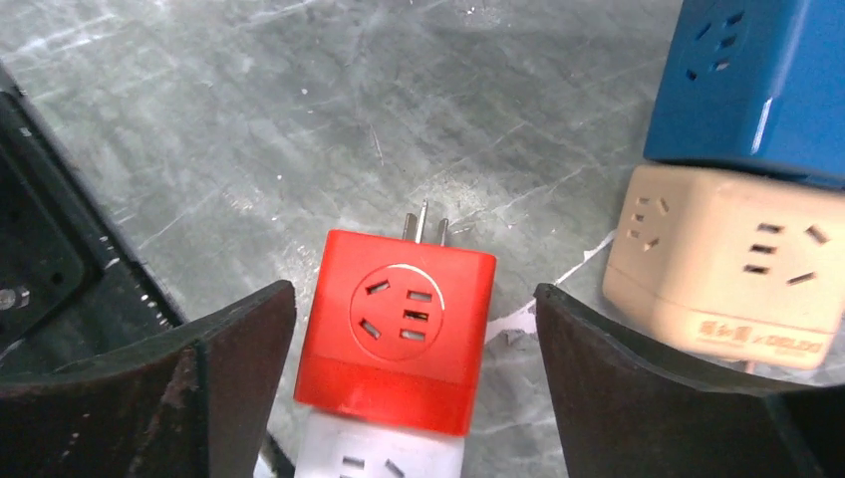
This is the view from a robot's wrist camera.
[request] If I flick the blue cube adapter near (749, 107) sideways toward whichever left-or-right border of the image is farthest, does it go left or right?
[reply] left
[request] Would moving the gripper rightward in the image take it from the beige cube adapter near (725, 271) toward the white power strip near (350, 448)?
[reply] no
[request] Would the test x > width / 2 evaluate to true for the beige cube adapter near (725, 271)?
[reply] yes
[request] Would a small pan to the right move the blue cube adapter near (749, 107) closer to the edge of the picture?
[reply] no
